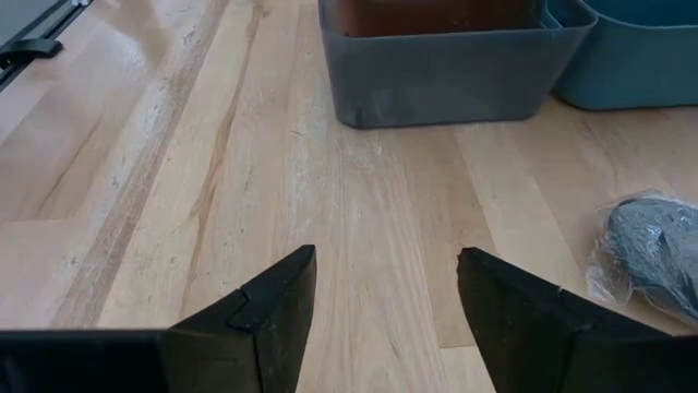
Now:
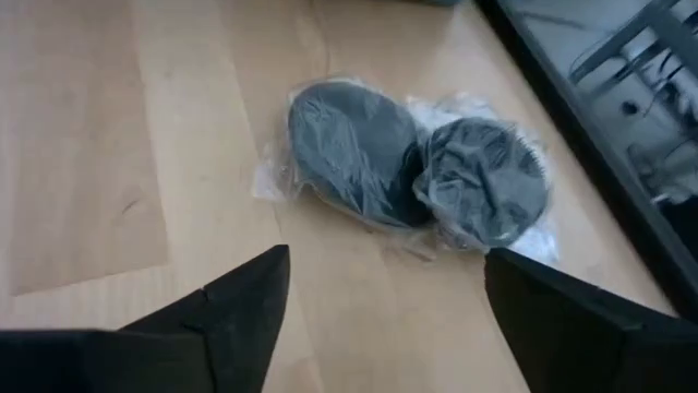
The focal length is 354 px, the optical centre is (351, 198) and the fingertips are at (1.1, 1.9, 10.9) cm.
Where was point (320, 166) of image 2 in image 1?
[652, 274]
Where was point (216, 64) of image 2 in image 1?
[525, 187]
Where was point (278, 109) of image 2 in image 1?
[586, 221]
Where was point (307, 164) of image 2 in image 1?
[637, 271]
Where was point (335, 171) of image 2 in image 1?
[669, 280]
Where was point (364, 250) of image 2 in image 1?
out of view
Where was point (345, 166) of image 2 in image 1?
[677, 275]
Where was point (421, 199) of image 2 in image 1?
out of view
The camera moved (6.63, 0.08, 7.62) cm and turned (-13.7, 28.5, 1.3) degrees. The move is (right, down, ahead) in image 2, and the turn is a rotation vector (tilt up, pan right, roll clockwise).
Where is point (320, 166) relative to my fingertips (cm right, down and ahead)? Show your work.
In image 1: (652, 274)
Lens distortion: small
Without the rotation = (652, 274) rotated by (13.7, -28.5, -1.3) degrees = (423, 176)
Parallax in x = 423 - 320 = 103 px
Pixels from centre = 423 - 351 = 72 px
Depth = (focal length * move right - pixels from centre * move ahead) / parallax = (354 * 6.63 - 72 * 7.62) / 103 = (2347.02 - 548.64) / 103 = 1798.38 / 103 = 17.5 cm
Right of the camera = (x - centre x) * depth / focal length = (320 - 351) * 17.5 / 354 = -1.5 cm
Down from the camera = (y - centre y) * depth / focal length = (166 - 198) * 17.5 / 354 = -1.6 cm
From the fingertips = (right, down, depth) - fingertips = (-1.5, -1.6, 17.5) - (1.1, 1.9, 10.9) = (-2.6, -3.5, 6.6) cm
Would the fingertips close on that exact spot? no
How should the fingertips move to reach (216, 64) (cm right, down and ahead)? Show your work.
In image 1: (525, 187)
Lens distortion: small
Without the rotation = (525, 187) rotated by (13.7, -28.5, -1.3) degrees = (337, 102)
Parallax in x = 337 - 216 = 121 px
Pixels from centre = 337 - 351 = -14 px
Depth = (focal length * move right - pixels from centre * move ahead) / parallax = (354 * 6.63 - (-14) * 7.62) / 121 = (2347.02 - (-106.68)) / 121 = 2453.7 / 121 = 20.3 cm
Right of the camera = (x - centre x) * depth / focal length = (216 - 351) * 20.3 / 354 = -7.7 cm
Down from the camera = (y - centre y) * depth / focal length = (64 - 198) * 20.3 / 354 = -7.7 cm
From the fingertips = (right, down, depth) - fingertips = (-7.7, -7.7, 20.3) - (1.1, 1.9, 10.9) = (-8.8, -9.6, 9.4) cm
Would the fingertips close on that exact spot? no
